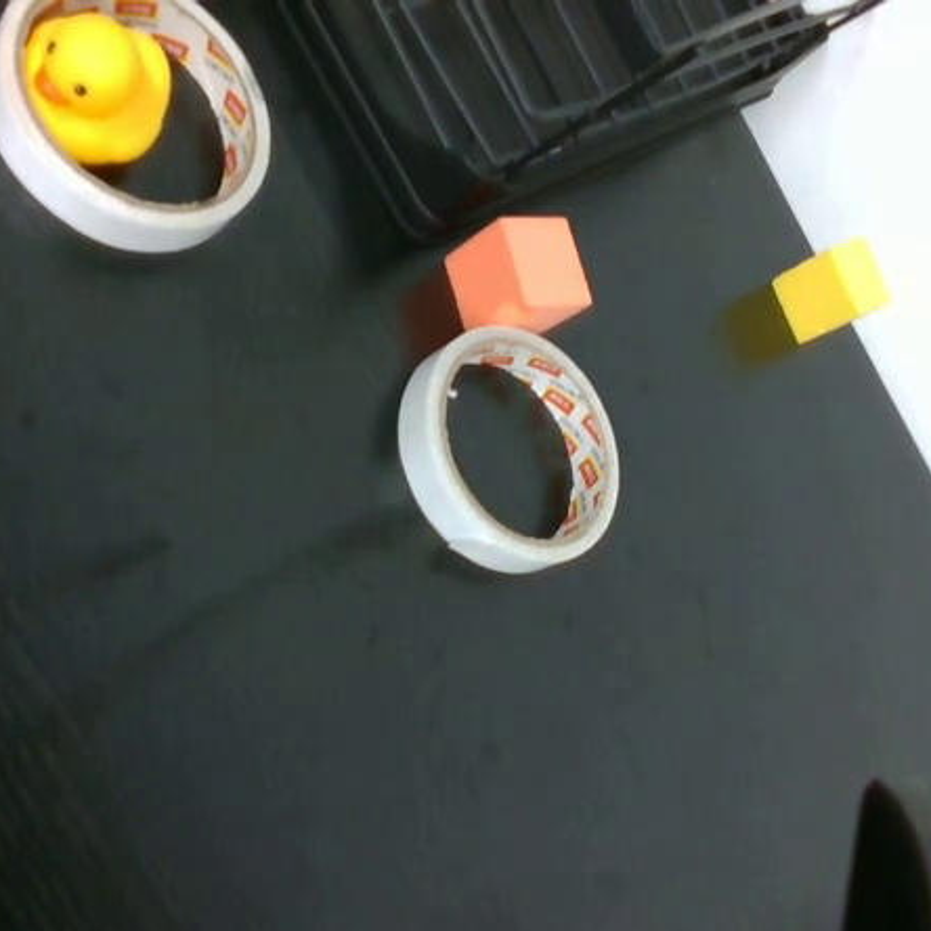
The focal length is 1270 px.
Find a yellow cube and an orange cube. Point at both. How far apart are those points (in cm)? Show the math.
Yellow cube: at (835, 288), depth ≈ 61.9 cm
Orange cube: at (518, 273), depth ≈ 47.6 cm
Gap across the image ≈ 16.3 cm
Depth gap = 61.9 − 47.6 = 14.3 cm
Total distance = √(gap across the image² + depth gap²) = √(16.3² + 14.3²) = 21.7 cm
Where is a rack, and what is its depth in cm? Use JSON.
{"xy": [477, 105], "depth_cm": 51.3}
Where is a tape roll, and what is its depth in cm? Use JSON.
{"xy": [114, 219], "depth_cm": 40.2}
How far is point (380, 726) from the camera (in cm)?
42.5
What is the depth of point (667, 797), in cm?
49.8
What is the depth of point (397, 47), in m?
0.473
